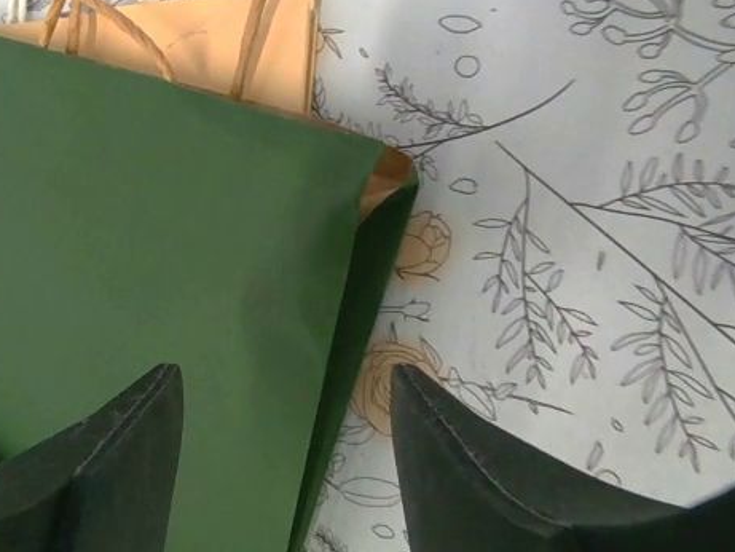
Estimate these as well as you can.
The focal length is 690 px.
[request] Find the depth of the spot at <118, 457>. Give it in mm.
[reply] Around 89 mm.
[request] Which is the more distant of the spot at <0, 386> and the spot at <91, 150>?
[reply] Probably the spot at <0, 386>.
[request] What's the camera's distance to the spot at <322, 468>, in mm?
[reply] 195 mm.
